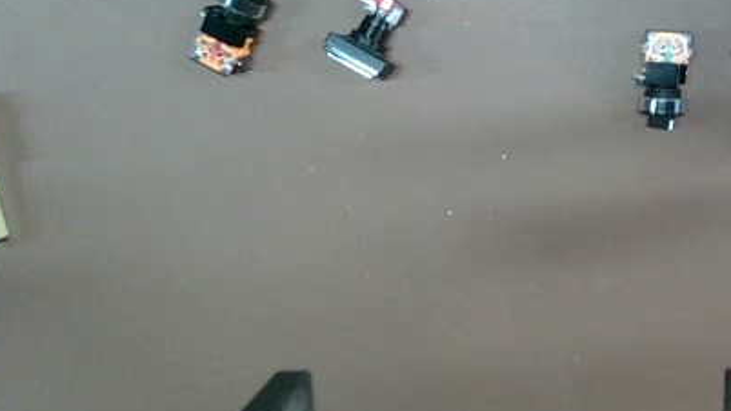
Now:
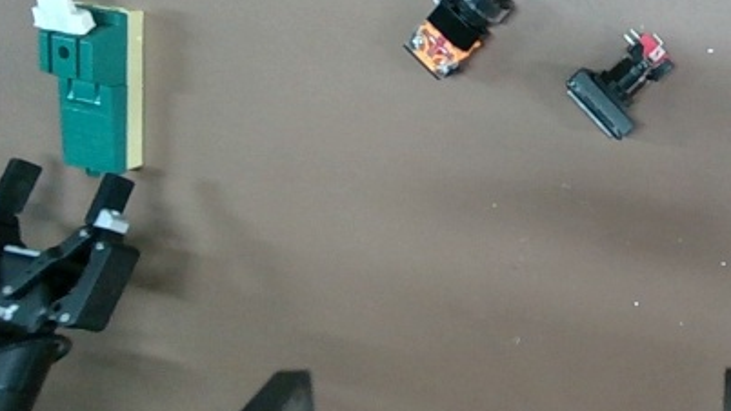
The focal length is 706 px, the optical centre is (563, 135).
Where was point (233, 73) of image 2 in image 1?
[64, 129]
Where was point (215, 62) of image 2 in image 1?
[46, 125]
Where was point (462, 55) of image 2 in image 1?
[240, 52]
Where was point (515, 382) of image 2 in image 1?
[378, 314]
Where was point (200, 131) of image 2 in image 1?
[51, 188]
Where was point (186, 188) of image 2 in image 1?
[53, 241]
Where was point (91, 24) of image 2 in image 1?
out of view
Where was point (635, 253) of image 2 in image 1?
[433, 171]
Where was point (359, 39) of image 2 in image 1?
[159, 68]
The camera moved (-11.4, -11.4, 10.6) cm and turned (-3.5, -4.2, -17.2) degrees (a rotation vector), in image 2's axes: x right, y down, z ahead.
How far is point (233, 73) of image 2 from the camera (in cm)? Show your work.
In image 1: (64, 129)
Lens distortion: small
Corrected for the turn = (64, 129) rotated by (3.5, 4.2, 17.2) degrees = (162, -47)
Parallax in y = -47 - 73 = -120 px
Pixels from centre = -47 - 135 = -182 px
Depth = (focal length * move down - pixels from centre * move ahead) / parallax = (706 * (-11.4) - (-182) * 10.6) / (-120) = (-8048.4 - (-1929.2)) / (-120) = -6119.2 / (-120) = 51.0 cm
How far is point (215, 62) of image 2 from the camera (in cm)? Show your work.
In image 1: (46, 125)
Lens distortion: small
Corrected for the turn = (46, 125) rotated by (3.5, 4.2, 17.2) degrees = (148, -55)
Parallax in y = -55 - 62 = -117 px
Pixels from centre = -55 - 135 = -190 px
Depth = (focal length * move down - pixels from centre * move ahead) / parallax = (706 * (-11.4) - (-190) * 10.6) / (-117) = (-8048.4 - (-2014)) / (-117) = -6034.4 / (-117) = 51.6 cm
